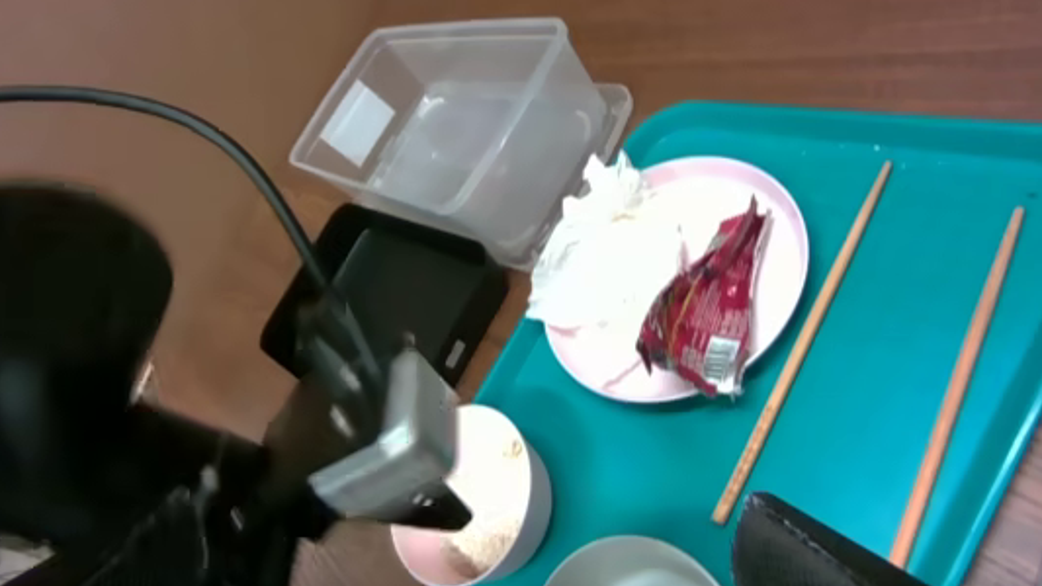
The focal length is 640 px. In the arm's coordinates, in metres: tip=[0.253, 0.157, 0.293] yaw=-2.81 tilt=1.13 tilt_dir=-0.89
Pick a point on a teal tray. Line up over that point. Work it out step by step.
Teal tray: pixel (941, 176)
Spot straight below the gripper: below the image
Offset right in the image: about 0.123 m
Offset up in the image: about 0.236 m
Image right, in the arm's axes = (cos(yaw), sin(yaw)) = (cos(-2.81), sin(-2.81)) = (-0.946, -0.326)
Image up, in the arm's axes = (-sin(yaw), cos(yaw)) = (0.326, -0.946)
Move = offset right * image right + offset up * image up = 0.123 * (-0.946, -0.326) + 0.236 * (0.326, -0.946) = (-0.039, -0.263) m
New position = tip + move = (0.253, 0.157) + (-0.039, -0.263) = (0.214, -0.106) m
Length of the move = sqrt((-0.039)^2 + (-0.263)^2) = 0.266 m
Lined up before the move (within 0.02 m)? 0.266 >= 0.02, so no
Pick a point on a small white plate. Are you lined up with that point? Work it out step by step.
Small white plate: pixel (775, 215)
Spot straight below the gripper: below the image
Offset right in the image: about 0.035 m
Offset up in the image: about 0.243 m
Image right, in the arm's axes = (cos(yaw), sin(yaw)) = (cos(-2.81), sin(-2.81)) = (-0.946, -0.326)
Image up, in the arm's axes = (-sin(yaw), cos(yaw)) = (0.326, -0.946)
Move = offset right * image right + offset up * image up = 0.035 * (-0.946, -0.326) + 0.243 * (0.326, -0.946) = (0.046, -0.241) m
New position = tip + move = (0.253, 0.157) + (0.046, -0.241) = (0.299, -0.084) m
Length of the move = sqrt(0.046^2 + (-0.241)^2) = 0.245 m
Lined up (within 0.02 m)? 0.245 >= 0.02, so no
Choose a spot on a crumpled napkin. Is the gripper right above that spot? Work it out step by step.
Crumpled napkin: pixel (585, 247)
Spot straight below the gripper: below the image
Offset right in the image: about -0.090 m
Offset up in the image: about 0.261 m
Image right, in the arm's axes = (cos(yaw), sin(yaw)) = (cos(-2.81), sin(-2.81)) = (-0.946, -0.326)
Image up, in the arm's axes = (-sin(yaw), cos(yaw)) = (0.326, -0.946)
Move = offset right * image right + offset up * image up = -0.090 * (-0.946, -0.326) + 0.261 * (0.326, -0.946) = (0.170, -0.218) m
New position = tip + move = (0.253, 0.157) + (0.170, -0.218) = (0.423, -0.061) m
Length of the move = sqrt(0.170^2 + (-0.218)^2) = 0.276 m
Lined up (within 0.02 m)? 0.276 >= 0.02, so no
